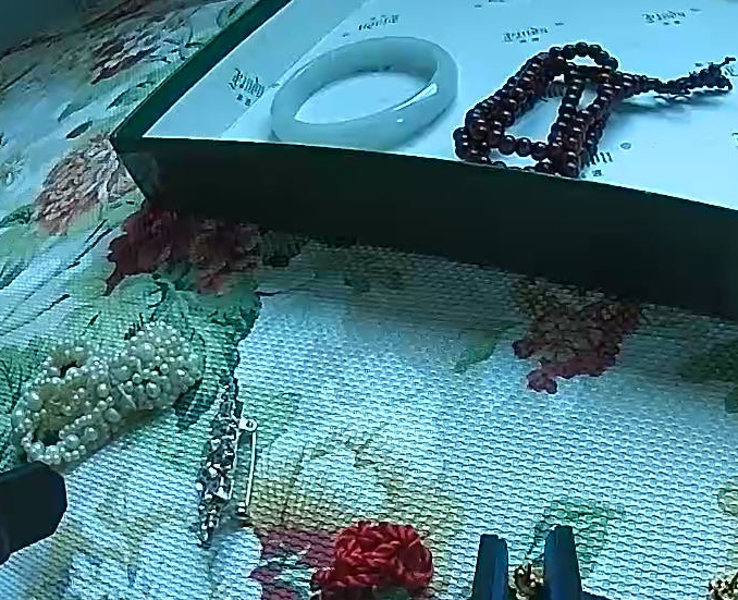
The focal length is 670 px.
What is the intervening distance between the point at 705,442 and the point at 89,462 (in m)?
0.16

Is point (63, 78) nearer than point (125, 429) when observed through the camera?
No

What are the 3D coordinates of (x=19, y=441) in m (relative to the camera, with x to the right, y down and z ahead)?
(-0.106, 0.037, 0.176)

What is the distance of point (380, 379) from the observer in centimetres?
16.1

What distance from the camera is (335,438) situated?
15.4cm

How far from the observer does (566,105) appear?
0.20m

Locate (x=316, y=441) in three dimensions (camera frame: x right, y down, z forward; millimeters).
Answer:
(-13, 33, 154)

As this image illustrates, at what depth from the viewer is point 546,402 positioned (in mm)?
143

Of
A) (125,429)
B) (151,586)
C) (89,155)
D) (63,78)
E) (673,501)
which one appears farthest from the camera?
(63,78)

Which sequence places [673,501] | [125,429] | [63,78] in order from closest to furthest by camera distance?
[673,501]
[125,429]
[63,78]

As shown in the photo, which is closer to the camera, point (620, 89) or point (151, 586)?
point (151, 586)

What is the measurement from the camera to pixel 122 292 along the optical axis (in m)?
0.21

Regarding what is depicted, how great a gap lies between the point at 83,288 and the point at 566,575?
19.3 cm

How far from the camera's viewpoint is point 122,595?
0.468ft

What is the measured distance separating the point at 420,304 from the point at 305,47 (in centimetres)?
16.8

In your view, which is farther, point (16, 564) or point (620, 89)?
point (620, 89)

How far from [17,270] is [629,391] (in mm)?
235

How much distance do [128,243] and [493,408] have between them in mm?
152

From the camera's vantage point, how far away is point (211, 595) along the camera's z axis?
13.6 centimetres

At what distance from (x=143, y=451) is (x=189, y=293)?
0.05 m

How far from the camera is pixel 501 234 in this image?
6.29 inches

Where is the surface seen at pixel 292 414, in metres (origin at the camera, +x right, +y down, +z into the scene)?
(-0.019, 0.027, 0.162)

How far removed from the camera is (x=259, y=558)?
0.456 feet
